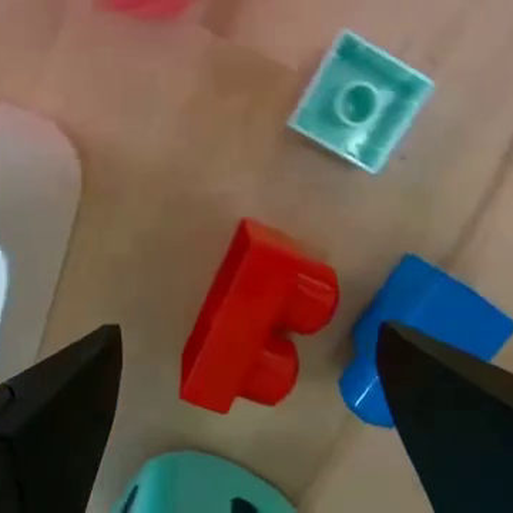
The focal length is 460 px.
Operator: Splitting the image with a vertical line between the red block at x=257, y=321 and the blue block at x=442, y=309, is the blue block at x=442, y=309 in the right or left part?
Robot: right
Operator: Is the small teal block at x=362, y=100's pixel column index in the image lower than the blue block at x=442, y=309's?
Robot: yes
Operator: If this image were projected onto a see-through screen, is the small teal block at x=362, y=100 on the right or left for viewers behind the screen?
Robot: left
